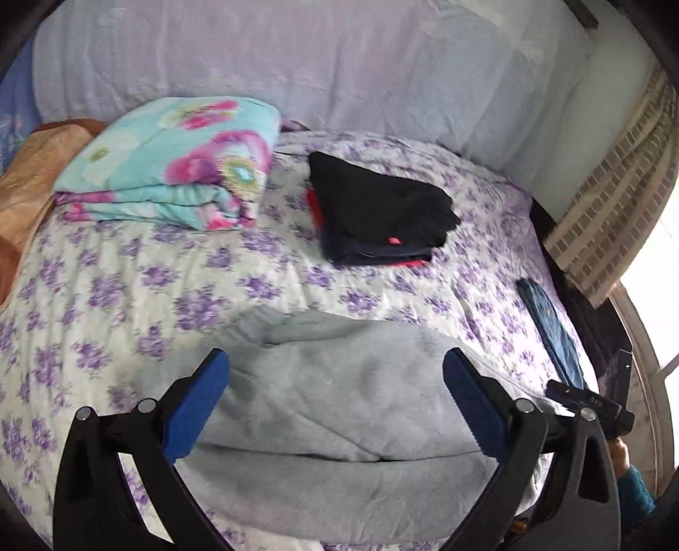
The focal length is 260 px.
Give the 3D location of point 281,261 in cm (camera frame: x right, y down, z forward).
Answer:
(-8.7, -2.8, 40.7)

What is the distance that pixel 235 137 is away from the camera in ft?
1.346

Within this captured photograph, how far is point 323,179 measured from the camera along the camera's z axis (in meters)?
0.457

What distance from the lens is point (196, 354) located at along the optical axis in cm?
25.3

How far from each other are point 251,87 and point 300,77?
0.428 feet

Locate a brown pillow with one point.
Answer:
[25, 182]

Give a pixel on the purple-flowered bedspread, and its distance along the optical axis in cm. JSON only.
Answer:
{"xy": [127, 276], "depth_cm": 28.3}

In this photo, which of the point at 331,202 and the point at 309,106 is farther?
the point at 309,106

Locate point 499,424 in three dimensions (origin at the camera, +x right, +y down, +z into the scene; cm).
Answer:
(5.4, 4.8, 6.4)

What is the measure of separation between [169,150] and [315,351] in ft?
1.322

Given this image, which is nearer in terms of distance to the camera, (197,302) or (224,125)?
(197,302)

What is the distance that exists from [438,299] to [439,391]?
20.7cm

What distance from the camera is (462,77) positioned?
1.713ft

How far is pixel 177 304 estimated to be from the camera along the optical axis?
29.3cm

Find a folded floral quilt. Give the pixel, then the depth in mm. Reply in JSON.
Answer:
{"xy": [170, 166], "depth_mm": 318}

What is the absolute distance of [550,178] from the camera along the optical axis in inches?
29.61

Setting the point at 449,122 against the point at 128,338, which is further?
the point at 449,122

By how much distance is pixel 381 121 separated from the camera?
2.125ft

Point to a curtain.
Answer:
(615, 212)

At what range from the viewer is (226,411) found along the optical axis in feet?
0.705

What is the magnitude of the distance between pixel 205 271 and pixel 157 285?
0.074 m
